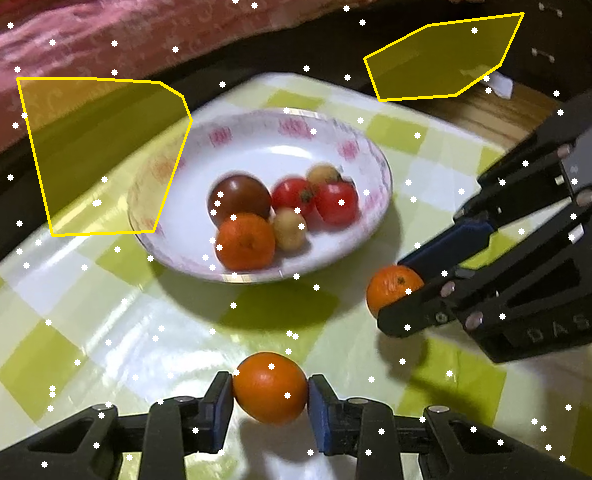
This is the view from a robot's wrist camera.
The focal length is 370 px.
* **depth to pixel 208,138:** 0.304 m
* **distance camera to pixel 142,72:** 0.315 m
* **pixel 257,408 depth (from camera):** 0.132 m
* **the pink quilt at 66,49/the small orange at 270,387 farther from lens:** the pink quilt
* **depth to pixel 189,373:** 0.187 m
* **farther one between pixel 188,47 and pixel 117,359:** pixel 188,47
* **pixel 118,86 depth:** 0.300 m
